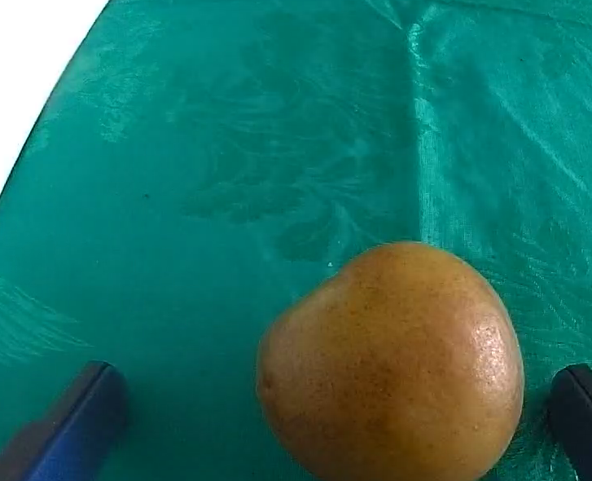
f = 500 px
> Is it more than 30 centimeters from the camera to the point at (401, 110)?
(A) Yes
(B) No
B
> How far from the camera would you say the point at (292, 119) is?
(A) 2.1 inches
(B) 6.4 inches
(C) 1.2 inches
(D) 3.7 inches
B
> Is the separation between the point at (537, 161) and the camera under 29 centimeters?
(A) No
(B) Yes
B
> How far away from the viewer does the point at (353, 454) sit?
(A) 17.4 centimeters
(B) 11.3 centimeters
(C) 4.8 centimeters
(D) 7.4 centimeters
D
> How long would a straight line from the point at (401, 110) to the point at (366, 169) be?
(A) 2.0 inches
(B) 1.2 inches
B
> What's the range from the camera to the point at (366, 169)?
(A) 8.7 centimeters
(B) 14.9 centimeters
B
